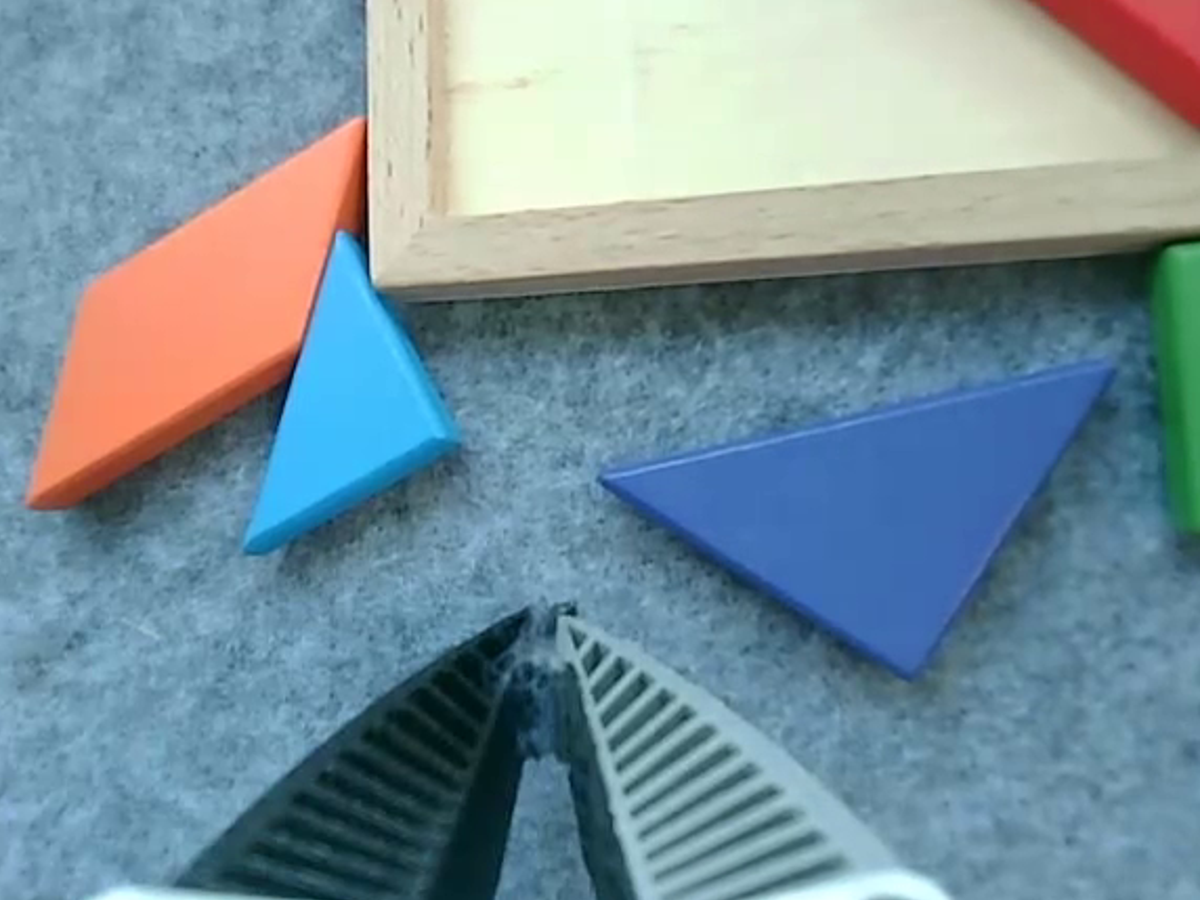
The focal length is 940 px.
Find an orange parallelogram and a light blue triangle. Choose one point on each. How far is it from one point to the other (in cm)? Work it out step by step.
Orange parallelogram: at (194, 326), depth ≈ 13.7 cm
Light blue triangle: at (366, 420), depth ≈ 13.2 cm
Difference in the image plane ≈ 2.9 cm
Depth difference = 13.7 - 13.2 = 0.5 cm
Total distance = √(difference in the image plane² + depth difference²) = √(2.9² + 0.5²) = 2.9 cm
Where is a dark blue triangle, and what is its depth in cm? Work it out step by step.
Position in the image: (869, 519)
Opposite edges: (856, 416), (914, 674)
Size in pixels = √((914 - 856)² + (674 - 416)²) = 264 px
Actual size ≈ 3.3 cm
Depth = focal length × actual size / size in pixels = 940 × 3.3 / 264 = 11.8 cm
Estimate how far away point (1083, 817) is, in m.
0.121
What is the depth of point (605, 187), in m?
0.134
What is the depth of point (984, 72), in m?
0.126
